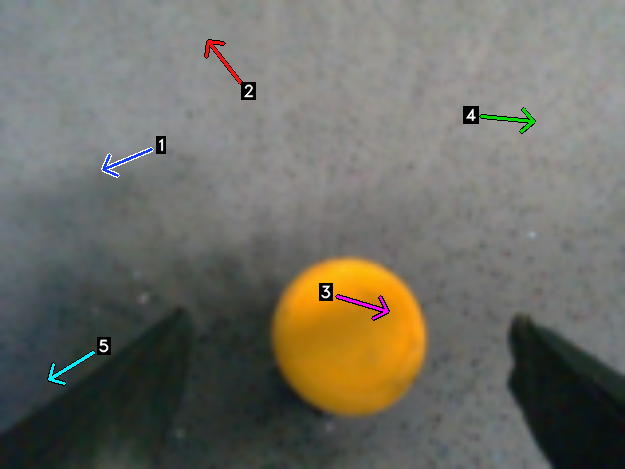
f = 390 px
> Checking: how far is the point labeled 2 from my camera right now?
Somewhere near 23.3 cm.
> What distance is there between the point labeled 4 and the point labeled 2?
Just about 19.6 cm.
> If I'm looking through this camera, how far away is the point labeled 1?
I'd say 19.3 cm.
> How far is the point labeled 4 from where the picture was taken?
Roughly 22.0 cm from the viewpoint.
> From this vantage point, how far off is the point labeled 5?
Depth: 15.1 cm.
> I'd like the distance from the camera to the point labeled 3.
Depth: 9.3 cm.
